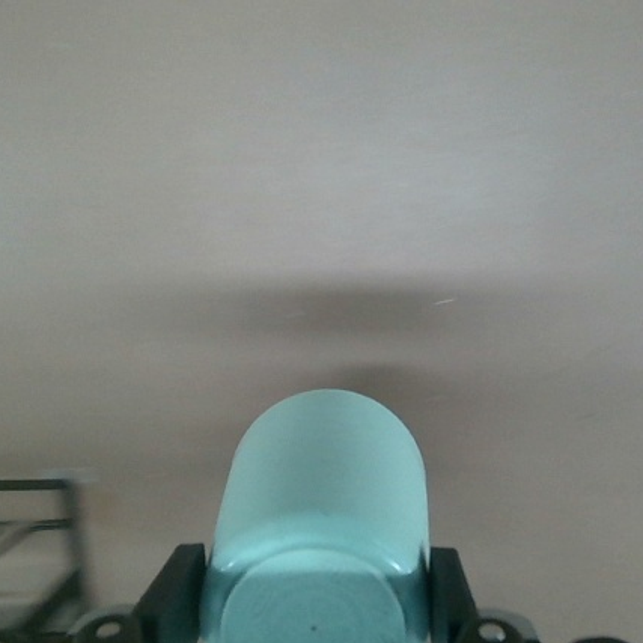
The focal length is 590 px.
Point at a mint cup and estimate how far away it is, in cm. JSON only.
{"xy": [313, 598], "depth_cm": 13.5}
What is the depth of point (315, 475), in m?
0.155
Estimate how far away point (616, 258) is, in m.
0.328
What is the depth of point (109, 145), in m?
0.324
